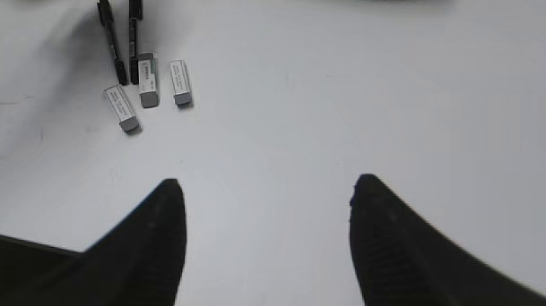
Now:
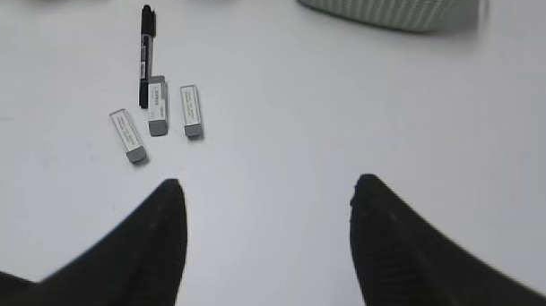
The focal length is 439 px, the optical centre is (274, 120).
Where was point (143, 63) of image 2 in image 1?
[131, 42]
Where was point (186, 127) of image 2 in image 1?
[176, 96]
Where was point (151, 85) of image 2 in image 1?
[140, 62]
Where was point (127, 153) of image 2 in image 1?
[120, 123]
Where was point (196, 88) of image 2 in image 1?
[184, 62]
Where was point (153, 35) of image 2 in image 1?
[141, 18]
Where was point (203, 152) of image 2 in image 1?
[194, 121]
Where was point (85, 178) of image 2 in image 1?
[82, 149]
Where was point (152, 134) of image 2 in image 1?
[144, 106]
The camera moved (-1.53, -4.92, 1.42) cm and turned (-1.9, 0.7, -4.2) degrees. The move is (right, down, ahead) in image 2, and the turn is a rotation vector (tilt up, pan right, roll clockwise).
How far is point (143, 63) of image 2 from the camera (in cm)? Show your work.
In image 1: (131, 42)
Lens distortion: small
With the camera's turn undone = (131, 42) rotated by (1.9, -0.7, 4.2) degrees = (131, 16)
Parallax in y = 16 − 63 = -47 px
Pixels from centre = 16 − 120 = -104 px
Depth = (focal length × move down − pixels from centre × move ahead) / parallax = (439 × (-4.92) − (-104) × 1.42) / (-47) = (-2159.88 − (-147.68)) / (-47) = -2012.2 / (-47) = 42.8 cm
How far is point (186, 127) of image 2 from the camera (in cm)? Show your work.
In image 1: (176, 96)
Lens distortion: small
With the camera's turn undone = (176, 96) rotated by (1.9, -0.7, 4.2) degrees = (173, 74)
Parallax in y = 74 − 127 = -53 px
Pixels from centre = 74 − 120 = -46 px
Depth = (focal length × move down − pixels from centre × move ahead) / parallax = (439 × (-4.92) − (-46) × 1.42) / (-53) = (-2159.88 − (-65.32)) / (-53) = -2094.56 / (-53) = 39.5 cm
